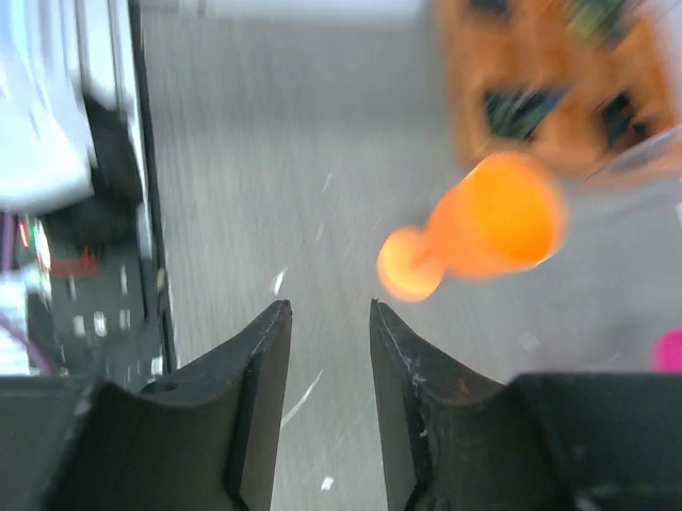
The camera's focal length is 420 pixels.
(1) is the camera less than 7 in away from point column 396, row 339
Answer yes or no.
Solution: Yes.
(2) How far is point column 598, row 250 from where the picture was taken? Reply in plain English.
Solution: Roughly 21.1 in.
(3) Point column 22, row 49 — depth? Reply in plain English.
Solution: That's 15.5 in.
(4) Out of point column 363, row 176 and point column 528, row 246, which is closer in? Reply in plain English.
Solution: Point column 528, row 246 sits closer.
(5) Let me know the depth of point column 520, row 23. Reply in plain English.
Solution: Looks like 22.7 in.
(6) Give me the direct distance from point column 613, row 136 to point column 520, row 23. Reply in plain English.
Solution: It comes to 8.4 in.
